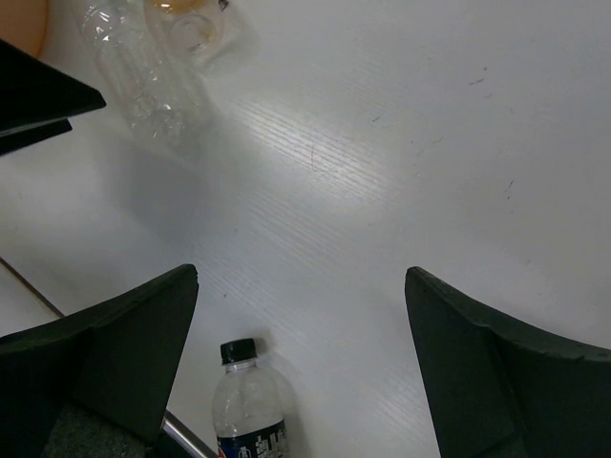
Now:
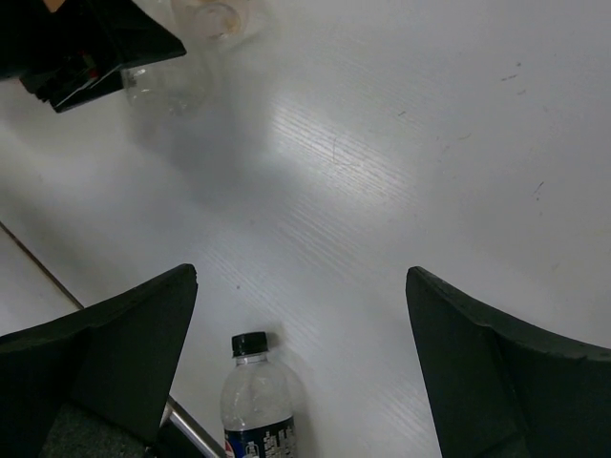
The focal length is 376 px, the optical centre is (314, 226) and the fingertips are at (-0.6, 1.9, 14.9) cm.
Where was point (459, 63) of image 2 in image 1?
[429, 68]
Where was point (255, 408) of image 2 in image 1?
[246, 414]
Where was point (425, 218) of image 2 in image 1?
[404, 221]
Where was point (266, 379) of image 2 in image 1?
[256, 385]
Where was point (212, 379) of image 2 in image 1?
[202, 387]
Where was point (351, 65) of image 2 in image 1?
[326, 73]
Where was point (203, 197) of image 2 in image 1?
[187, 210]
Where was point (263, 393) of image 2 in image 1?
[254, 398]
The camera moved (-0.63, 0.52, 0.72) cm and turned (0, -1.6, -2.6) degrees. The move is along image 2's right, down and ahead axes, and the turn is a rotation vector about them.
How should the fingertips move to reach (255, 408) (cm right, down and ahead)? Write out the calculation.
Same point in image 1: (246, 414)
Lens distortion: small
With the camera's turn undone = (246, 414) rotated by (0, 1.6, 2.6) degrees = (248, 410)
Parallax in x = 248 - 255 = -7 px, too small to triangulate
Estimated depth ≈ 28.6 cm
Right of the camera ≈ -4.5 cm
Down from the camera ≈ 14.0 cm
From the fingertips = (right, down, depth) - fingertips = (-4.5, 14.0, 28.6) - (-0.6, 1.9, 14.9) = (-3.9, 12.1, 13.7) cm
Between the fingers? no
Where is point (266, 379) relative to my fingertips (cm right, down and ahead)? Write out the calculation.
Same point in image 1: (256, 385)
Lens distortion: small
With the camera's turn undone = (256, 385) rotated by (0, 1.6, 2.6) degrees = (260, 382)
Parallax in x = 260 - 266 = -6 px, too small to triangulate
Estimated depth ≈ 30.4 cm
Right of the camera ≈ -3.8 cm
Down from the camera ≈ 12.5 cm
From the fingertips = (right, down, depth) - fingertips = (-3.8, 12.5, 30.4) - (-0.6, 1.9, 14.9) = (-3.2, 10.6, 15.5) cm
Between the fingers? no
